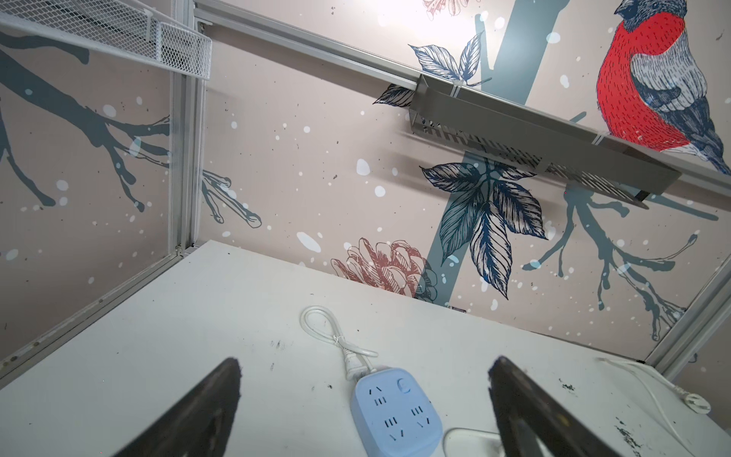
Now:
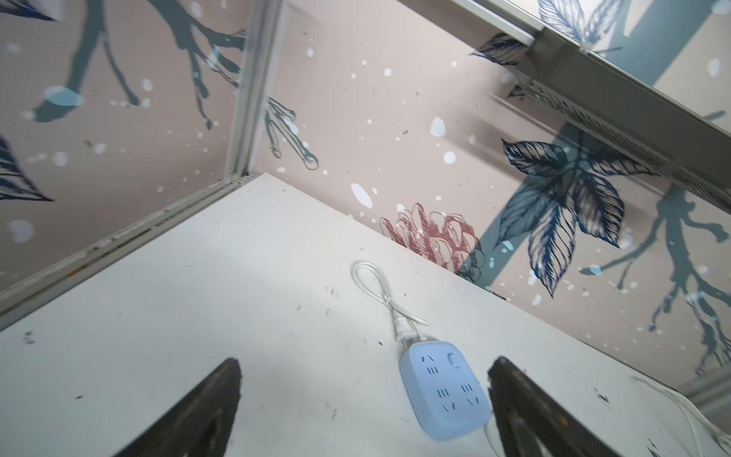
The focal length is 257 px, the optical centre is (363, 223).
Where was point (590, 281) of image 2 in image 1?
[534, 275]
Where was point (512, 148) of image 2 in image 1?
[431, 173]
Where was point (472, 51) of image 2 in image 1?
[374, 101]
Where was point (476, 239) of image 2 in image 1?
[424, 259]
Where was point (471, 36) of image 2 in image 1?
[370, 89]
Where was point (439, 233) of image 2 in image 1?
[389, 262]
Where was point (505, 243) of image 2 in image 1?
[450, 258]
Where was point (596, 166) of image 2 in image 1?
[505, 173]
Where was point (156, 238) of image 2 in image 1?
[80, 332]
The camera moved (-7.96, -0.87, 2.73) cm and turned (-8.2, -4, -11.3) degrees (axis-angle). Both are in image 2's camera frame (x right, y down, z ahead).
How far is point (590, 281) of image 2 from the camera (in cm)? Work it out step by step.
Same point in image 1: (534, 275)
Lens distortion: small
Corrected for the turn = (534, 275) rotated by (8.2, 4, 11.3) degrees = (545, 274)
Shift in x = 545 − 590 = -45 px
Pixels from centre = 545 − 363 = 182 px
Depth = (focal length × move right − pixels from centre × move ahead) / shift = (257 × (-7.96) − 182 × 2.73) / (-45) = (-2045.72 − 496.86) / (-45) = -2542.58 / (-45) = 56.5 cm
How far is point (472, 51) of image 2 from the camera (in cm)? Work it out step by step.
Same point in image 1: (374, 101)
Lens distortion: small, but non-square pixels can throw off triangulation
Depth by eye ≈ 44.0 cm
